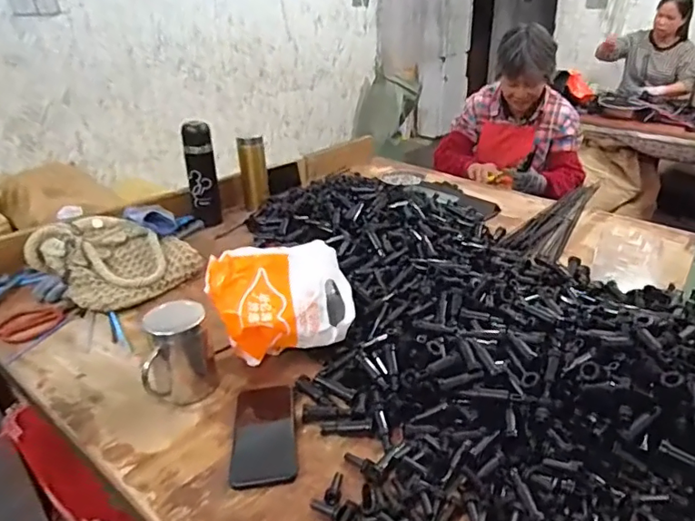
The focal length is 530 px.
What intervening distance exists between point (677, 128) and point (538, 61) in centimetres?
94.7

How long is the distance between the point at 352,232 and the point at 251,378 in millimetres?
414

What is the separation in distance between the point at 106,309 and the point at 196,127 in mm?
426

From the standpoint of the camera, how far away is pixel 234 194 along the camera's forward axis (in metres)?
1.27

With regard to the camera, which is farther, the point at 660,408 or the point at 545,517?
the point at 660,408

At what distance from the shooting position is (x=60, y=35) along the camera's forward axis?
2.28 metres

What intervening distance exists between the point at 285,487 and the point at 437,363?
0.24m

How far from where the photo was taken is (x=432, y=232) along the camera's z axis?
3.324 ft

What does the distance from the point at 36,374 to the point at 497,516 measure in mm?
659

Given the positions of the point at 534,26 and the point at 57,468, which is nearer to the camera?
the point at 57,468

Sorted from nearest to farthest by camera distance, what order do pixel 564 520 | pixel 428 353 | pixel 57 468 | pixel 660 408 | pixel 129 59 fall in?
1. pixel 564 520
2. pixel 660 408
3. pixel 428 353
4. pixel 57 468
5. pixel 129 59

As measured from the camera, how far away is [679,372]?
611mm

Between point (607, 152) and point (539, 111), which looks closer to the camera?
point (539, 111)

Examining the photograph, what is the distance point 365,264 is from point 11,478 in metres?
1.50

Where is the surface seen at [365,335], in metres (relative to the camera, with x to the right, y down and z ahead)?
(0.029, 0.117, 0.816)

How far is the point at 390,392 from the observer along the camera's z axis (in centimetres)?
70.1

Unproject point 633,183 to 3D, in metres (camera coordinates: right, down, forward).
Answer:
(1.176, -0.315, 2.072)

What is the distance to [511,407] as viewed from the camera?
2.092 feet

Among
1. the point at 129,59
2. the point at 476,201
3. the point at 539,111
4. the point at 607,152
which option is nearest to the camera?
the point at 476,201

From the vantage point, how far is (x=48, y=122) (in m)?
2.28

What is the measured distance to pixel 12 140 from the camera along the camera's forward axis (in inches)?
86.33

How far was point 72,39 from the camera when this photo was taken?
7.627 ft

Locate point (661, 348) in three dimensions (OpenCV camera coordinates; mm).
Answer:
(393, 111, 628)
